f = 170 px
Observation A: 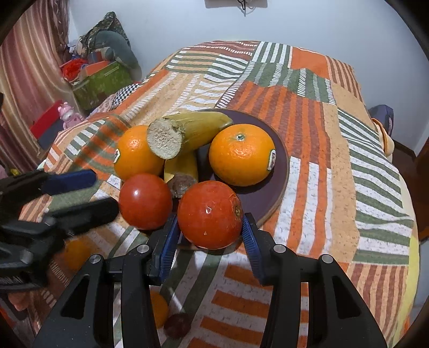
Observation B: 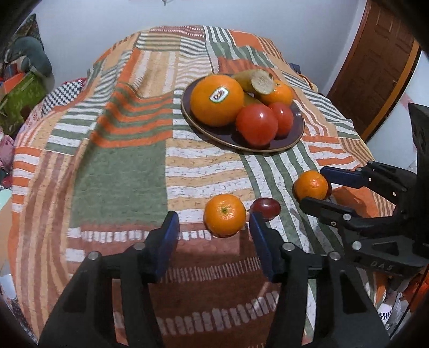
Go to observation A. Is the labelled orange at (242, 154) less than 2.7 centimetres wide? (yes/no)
No.
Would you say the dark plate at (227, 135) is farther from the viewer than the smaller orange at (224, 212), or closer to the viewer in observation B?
Farther.
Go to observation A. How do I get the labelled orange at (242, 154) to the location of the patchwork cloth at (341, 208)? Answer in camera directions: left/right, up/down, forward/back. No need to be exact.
Right: 11 centimetres / down: 5 centimetres / back: 1 centimetre.
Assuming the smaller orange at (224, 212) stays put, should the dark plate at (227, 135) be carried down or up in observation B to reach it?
Down.
